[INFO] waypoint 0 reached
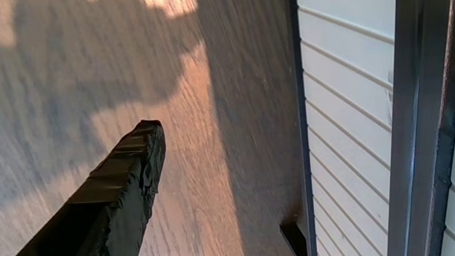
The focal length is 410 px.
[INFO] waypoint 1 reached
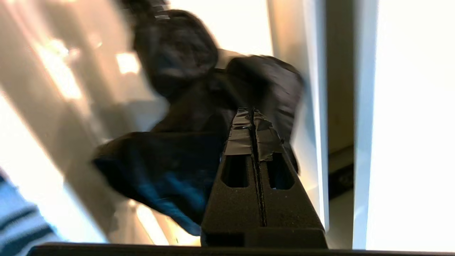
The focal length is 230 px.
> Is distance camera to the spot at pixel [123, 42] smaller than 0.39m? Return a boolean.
True
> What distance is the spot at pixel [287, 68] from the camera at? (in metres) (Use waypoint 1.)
About 0.201m.
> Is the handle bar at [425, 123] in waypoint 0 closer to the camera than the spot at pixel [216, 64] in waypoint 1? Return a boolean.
True
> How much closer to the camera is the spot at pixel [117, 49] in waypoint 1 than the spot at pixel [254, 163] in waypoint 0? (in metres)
0.228m.
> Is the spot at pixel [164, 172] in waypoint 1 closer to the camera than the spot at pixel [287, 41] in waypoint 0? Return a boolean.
True
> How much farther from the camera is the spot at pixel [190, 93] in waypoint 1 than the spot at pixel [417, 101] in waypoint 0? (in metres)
0.030m.
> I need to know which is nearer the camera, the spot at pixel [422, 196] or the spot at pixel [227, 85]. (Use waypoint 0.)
The spot at pixel [422, 196].
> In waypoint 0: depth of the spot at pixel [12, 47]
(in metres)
About 0.345m.
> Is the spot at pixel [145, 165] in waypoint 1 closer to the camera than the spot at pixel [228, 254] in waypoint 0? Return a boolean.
True
